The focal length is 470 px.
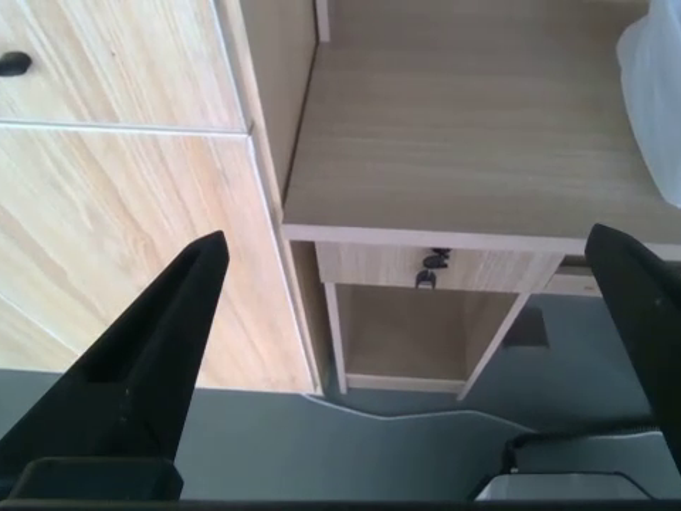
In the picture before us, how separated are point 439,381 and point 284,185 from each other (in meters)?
0.664

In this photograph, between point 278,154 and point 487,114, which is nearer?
point 278,154

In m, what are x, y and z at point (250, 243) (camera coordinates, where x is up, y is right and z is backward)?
(0.013, -0.104, -0.557)

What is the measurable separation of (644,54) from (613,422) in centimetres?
86.6

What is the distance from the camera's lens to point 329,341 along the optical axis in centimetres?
103.2

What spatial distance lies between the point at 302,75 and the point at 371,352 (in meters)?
0.643

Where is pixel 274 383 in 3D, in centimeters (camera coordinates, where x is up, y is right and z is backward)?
(-27.4, -14.0, -100.8)

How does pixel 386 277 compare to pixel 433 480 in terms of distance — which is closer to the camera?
pixel 386 277

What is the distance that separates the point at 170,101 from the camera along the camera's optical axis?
0.391m

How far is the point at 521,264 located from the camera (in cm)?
55.6

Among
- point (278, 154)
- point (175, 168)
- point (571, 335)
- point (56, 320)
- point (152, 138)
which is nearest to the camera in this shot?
point (152, 138)

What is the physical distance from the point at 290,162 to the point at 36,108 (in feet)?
0.807

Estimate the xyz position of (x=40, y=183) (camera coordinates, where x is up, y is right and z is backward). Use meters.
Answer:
(0.073, -0.306, -0.496)

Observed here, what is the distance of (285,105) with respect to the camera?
1.680 ft

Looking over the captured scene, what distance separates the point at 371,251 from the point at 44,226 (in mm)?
379

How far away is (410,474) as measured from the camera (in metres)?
1.026

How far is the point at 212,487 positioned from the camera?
1.025 metres

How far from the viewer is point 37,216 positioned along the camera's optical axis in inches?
21.43

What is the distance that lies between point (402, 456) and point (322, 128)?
78.2 cm

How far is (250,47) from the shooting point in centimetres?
37.1

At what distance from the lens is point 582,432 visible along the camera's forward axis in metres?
1.061

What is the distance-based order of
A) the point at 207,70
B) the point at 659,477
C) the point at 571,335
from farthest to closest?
the point at 571,335, the point at 659,477, the point at 207,70
